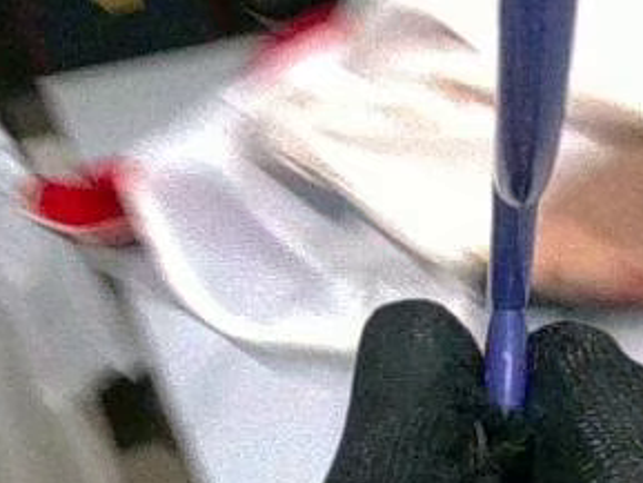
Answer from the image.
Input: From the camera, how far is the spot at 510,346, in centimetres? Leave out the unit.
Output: 8.8
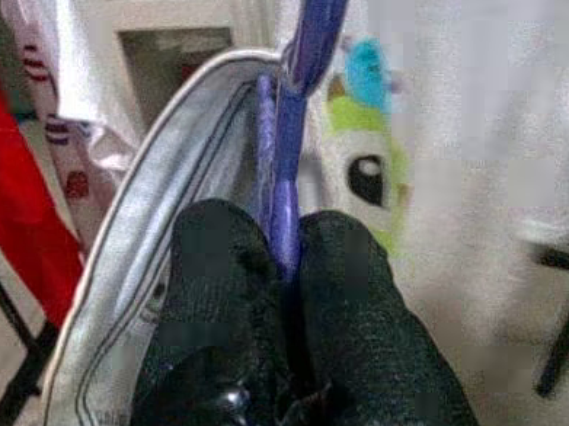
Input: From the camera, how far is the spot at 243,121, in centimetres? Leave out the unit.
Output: 16.5
